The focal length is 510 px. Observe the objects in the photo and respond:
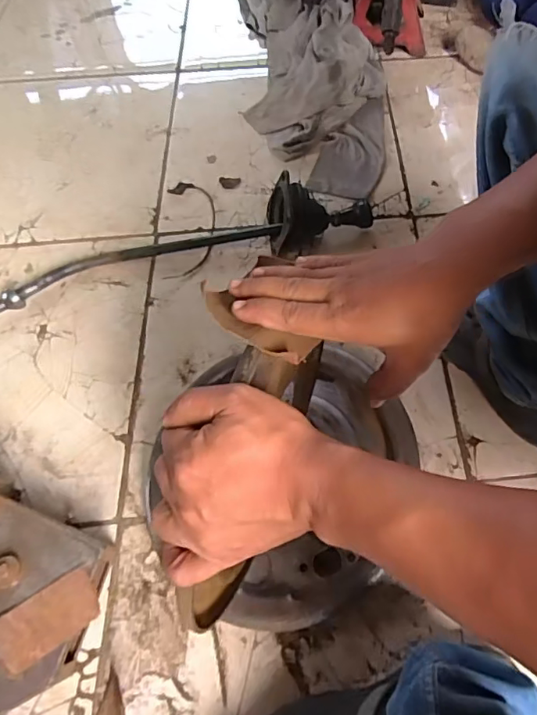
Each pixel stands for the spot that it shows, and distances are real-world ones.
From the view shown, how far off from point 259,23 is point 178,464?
96.8 centimetres

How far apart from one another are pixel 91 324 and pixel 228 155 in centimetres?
34.8

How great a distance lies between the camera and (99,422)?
70.1 cm

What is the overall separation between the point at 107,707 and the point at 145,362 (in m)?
0.35

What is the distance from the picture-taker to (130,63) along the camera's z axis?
1.01 meters

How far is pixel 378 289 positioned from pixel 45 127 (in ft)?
2.74

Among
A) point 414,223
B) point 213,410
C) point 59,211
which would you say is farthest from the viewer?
point 59,211

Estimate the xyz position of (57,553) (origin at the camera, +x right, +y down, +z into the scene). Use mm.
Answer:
(-195, 178, 591)

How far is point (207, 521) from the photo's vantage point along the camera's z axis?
31.7 cm

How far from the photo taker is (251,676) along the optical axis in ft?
1.91

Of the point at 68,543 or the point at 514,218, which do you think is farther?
the point at 68,543

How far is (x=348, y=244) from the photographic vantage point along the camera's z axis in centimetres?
76.5

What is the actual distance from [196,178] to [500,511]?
73.5cm

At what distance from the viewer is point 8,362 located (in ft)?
2.46

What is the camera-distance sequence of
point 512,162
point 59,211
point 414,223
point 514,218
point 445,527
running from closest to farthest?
point 445,527 < point 514,218 < point 512,162 < point 414,223 < point 59,211

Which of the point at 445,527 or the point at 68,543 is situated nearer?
the point at 445,527

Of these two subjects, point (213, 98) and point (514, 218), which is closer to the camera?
point (514, 218)

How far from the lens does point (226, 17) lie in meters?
0.98

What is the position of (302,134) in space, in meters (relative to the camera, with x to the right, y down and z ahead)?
(0.059, -0.381, 0.814)

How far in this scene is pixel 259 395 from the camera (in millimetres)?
325

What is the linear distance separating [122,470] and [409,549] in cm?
48.3

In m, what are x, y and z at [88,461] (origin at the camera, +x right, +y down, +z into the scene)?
(-0.200, 0.108, 0.684)

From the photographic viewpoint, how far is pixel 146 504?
66.1 cm
